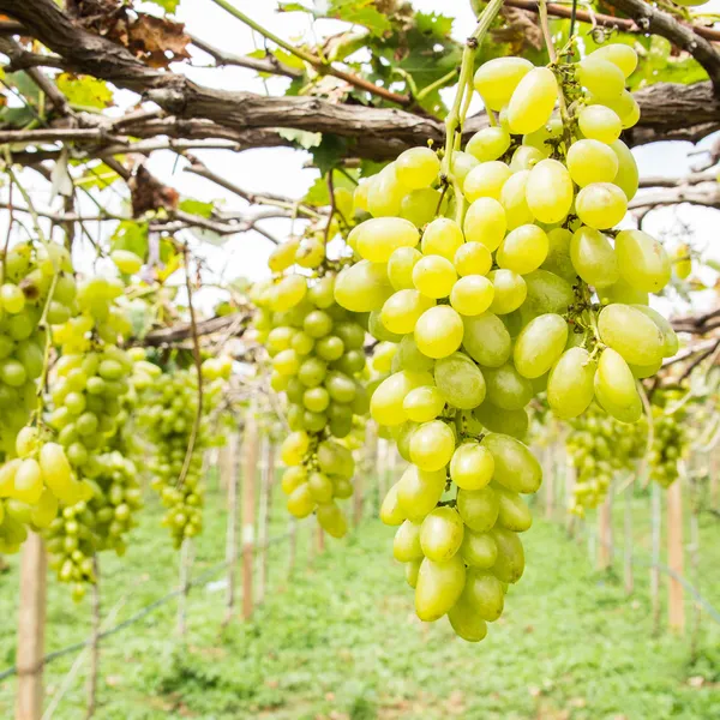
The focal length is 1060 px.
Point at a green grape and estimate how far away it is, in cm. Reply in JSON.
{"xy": [617, 388], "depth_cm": 42.5}
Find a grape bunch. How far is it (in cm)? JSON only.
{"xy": [503, 315], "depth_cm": 45.7}
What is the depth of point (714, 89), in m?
0.580
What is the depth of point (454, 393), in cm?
44.0
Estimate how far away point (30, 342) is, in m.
0.633
